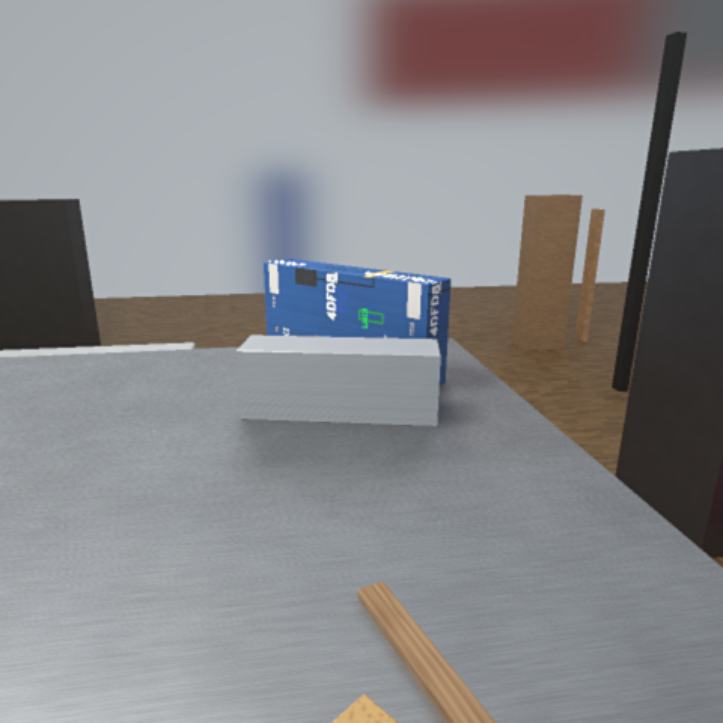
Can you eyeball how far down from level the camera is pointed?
18°.

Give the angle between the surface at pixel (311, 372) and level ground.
90°.

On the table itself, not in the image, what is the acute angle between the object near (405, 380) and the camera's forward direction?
86°.

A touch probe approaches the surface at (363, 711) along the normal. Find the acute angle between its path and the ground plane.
90°.

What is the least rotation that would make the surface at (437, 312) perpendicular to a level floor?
0°.

